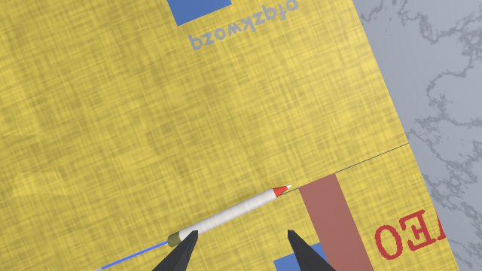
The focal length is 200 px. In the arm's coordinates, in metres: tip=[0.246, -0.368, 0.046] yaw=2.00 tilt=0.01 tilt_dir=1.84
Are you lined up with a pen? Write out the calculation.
Pen: pixel (227, 214)
Going straight down, the gripper lands at: (242, 212)
Gap right in the picture ≈ -0.012 m
Gap up in the picture ≈ -0.001 m
Picture right, in the arm's axes = (cos(yaw), sin(yaw)) = (cos(2.00), sin(2.00)) = (-0.416, 0.909)
Picture up, in the arm's axes = (-sin(yaw), cos(yaw)) = (-0.909, -0.416)
Move = gap right * picture right + gap up * picture up = -0.012 * (-0.416, 0.909) + (-0.001) * (-0.909, -0.416) = (0.006, -0.010) m
New position = tip + move = (0.246, -0.368) + (0.006, -0.010) = (0.252, -0.378) m
Distance to move = sqrt(0.006^2 + (-0.010)^2) = 0.012 m
Lined up (within 0.02 m)? 0.012 < 0.02, so yes
